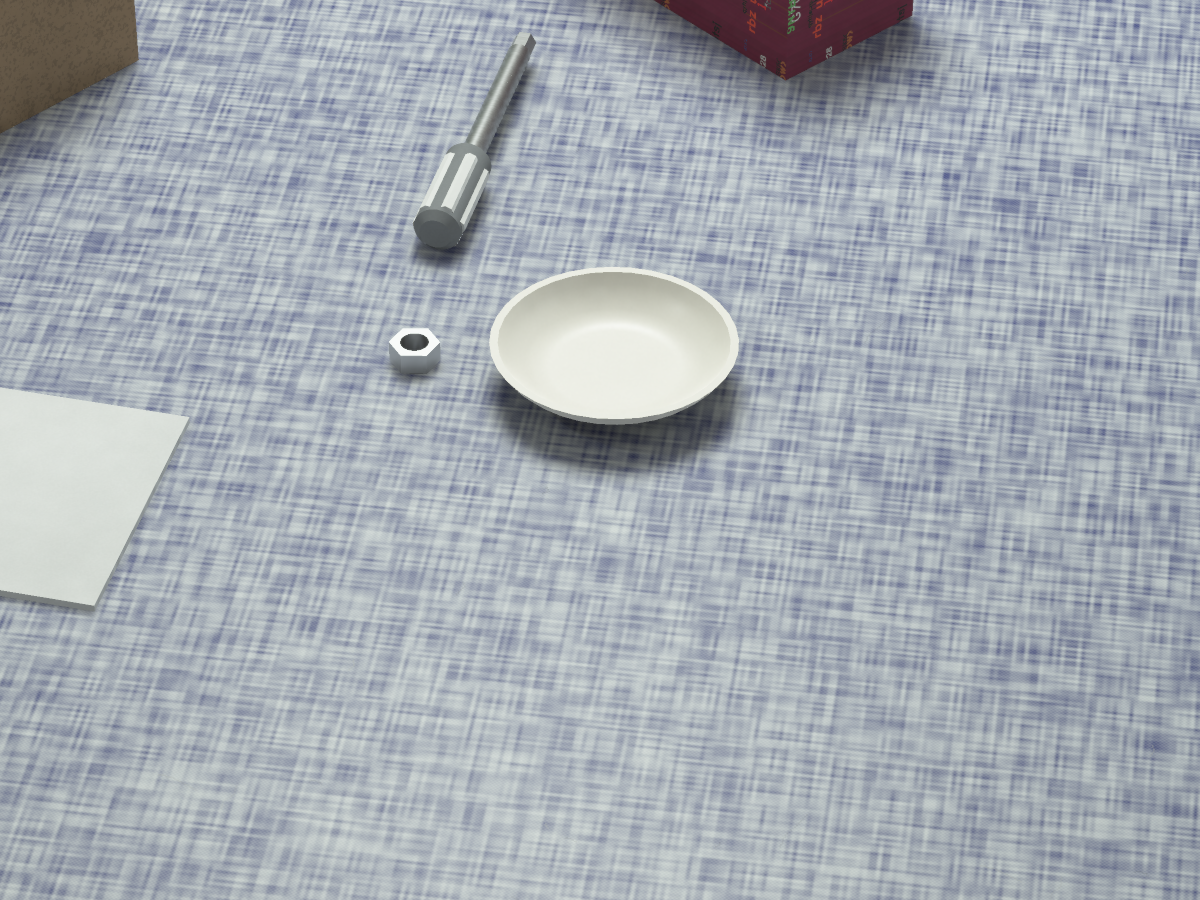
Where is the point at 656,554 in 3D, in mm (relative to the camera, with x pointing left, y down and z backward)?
(-19, 36, -1434)

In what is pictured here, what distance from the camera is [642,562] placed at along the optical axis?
4.694ft

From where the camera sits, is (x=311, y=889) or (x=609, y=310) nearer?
(x=311, y=889)

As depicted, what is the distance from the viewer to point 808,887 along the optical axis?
1.310 m

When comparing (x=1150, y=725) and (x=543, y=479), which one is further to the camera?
(x=543, y=479)

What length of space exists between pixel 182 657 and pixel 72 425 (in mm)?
129

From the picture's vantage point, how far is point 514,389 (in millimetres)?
1504

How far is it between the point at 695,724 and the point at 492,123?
0.333 meters

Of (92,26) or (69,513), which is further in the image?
(92,26)

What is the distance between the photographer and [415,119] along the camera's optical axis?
1636 mm

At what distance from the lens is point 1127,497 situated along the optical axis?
4.788ft

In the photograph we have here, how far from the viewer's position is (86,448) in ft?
4.831

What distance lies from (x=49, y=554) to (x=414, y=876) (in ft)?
0.653

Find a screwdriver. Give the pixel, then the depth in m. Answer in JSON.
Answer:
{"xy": [470, 158], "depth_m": 1.583}

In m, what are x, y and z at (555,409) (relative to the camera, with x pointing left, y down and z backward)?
(0.016, -0.014, -1.469)

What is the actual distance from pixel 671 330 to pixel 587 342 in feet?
0.102

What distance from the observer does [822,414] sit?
1494mm

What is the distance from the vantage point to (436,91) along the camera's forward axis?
5.419 ft

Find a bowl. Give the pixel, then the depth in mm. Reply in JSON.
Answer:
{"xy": [614, 344], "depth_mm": 1519}
